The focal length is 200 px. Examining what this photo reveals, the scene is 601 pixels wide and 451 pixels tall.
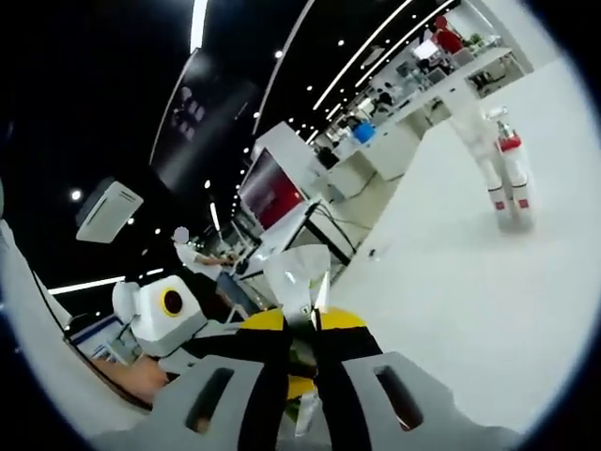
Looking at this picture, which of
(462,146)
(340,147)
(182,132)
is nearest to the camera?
(462,146)

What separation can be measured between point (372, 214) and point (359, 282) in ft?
7.583

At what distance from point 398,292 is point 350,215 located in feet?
9.830

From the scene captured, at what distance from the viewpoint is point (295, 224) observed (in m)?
0.584

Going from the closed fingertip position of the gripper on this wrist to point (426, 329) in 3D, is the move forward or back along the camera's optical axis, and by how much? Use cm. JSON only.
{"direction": "forward", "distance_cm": 8.6}

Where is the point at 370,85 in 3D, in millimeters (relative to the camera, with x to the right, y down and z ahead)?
(1874, -3762, 4310)

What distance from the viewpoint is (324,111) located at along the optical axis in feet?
16.452

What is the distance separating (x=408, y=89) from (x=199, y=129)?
532.4 centimetres

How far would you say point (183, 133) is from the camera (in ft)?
1.967

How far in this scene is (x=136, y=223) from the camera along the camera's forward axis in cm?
283.7

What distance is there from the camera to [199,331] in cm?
16.4

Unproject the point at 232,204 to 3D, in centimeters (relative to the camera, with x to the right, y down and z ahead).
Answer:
(-176.5, -45.6, 479.4)

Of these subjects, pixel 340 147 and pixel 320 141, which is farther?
pixel 320 141

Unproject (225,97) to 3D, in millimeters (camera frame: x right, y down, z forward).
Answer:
(-237, -388, 495)

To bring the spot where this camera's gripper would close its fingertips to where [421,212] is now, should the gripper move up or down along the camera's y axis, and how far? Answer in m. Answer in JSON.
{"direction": "up", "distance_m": 0.080}

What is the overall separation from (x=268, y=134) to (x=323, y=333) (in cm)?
515.9

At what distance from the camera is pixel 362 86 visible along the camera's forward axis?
14.460ft

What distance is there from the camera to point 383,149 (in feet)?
8.663

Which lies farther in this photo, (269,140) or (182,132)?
(269,140)

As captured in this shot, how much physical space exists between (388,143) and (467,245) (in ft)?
8.978

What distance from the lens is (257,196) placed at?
0.777 m

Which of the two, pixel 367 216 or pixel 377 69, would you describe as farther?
pixel 377 69

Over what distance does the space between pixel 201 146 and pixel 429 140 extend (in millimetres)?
1016

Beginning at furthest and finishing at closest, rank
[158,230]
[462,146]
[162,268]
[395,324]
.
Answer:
[162,268], [158,230], [462,146], [395,324]

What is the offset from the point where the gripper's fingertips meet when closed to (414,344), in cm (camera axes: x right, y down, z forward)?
(14.7, 11.7, 8.1)

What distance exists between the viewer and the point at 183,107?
0.538m

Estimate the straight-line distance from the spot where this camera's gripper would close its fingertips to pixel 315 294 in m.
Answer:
0.032
